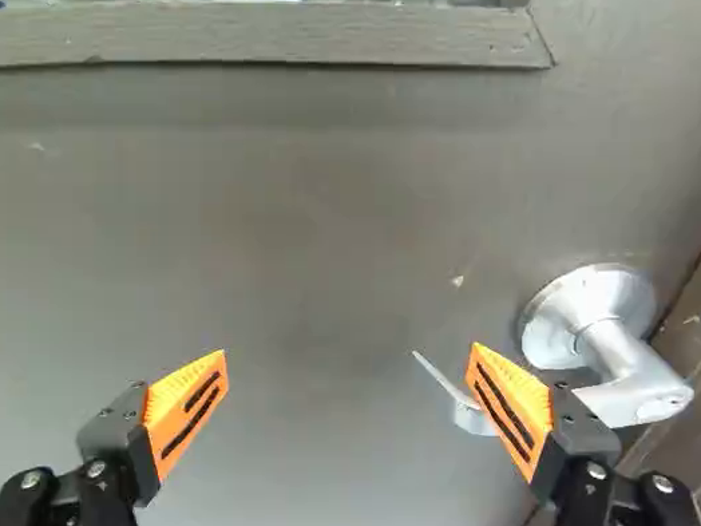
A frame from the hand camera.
**Question:** checking depth order, the point at column 573, row 339 or the lever handle at column 630, row 392 nearer the camera?
**Answer:** the lever handle at column 630, row 392

**Question:** checking depth order, the point at column 319, row 426 or the point at column 0, row 97 nearer the camera?
**Answer:** the point at column 0, row 97

**Question:** checking depth order, the point at column 101, row 216 or the point at column 614, row 275 nearer the camera?
**Answer:** the point at column 101, row 216

**Question:** Compute the depth of the point at column 450, row 80 in camera coordinates.
**Answer:** 15.5 centimetres

**Question:** Work out how far the point at column 391, row 190 is from the camera's viewpoint.
**Answer:** 17.6 centimetres

